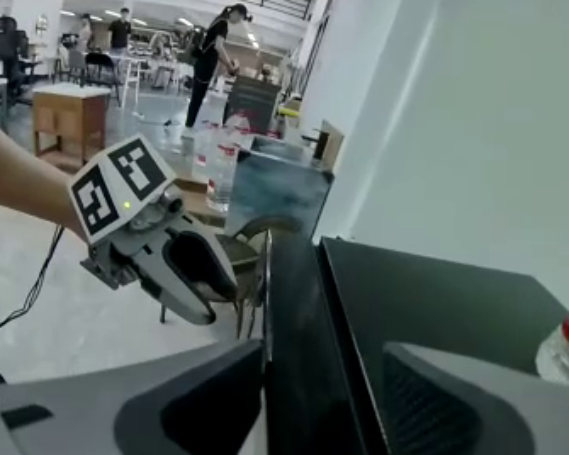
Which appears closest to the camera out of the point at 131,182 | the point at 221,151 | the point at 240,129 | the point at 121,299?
the point at 131,182

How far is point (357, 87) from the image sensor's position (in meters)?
1.25

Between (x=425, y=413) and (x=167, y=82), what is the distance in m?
6.10

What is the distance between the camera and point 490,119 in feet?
2.01

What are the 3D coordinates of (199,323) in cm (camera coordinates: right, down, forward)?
(-8.8, 9.7, 25.3)

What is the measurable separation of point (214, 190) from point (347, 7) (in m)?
2.07

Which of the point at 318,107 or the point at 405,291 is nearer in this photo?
the point at 405,291

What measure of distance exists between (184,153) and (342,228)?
6.434 feet

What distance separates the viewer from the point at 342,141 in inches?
51.71

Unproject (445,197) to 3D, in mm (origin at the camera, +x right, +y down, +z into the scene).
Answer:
(565, -104, 791)

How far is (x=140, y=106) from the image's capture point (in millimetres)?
3576

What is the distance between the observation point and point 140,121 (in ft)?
10.18

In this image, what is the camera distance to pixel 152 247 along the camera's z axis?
249 millimetres

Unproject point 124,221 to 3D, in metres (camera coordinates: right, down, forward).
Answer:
(-0.135, -0.004, 0.205)

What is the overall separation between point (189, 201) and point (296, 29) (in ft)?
18.32

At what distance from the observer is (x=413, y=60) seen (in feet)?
3.31

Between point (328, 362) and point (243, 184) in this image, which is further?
point (243, 184)

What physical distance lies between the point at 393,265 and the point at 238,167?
117.3 cm

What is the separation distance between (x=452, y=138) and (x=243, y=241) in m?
1.07

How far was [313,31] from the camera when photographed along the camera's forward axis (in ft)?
16.25

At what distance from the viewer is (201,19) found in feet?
15.98

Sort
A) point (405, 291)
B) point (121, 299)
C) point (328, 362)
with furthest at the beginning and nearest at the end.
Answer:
point (121, 299), point (405, 291), point (328, 362)

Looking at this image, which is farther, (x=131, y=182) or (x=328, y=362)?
(x=131, y=182)
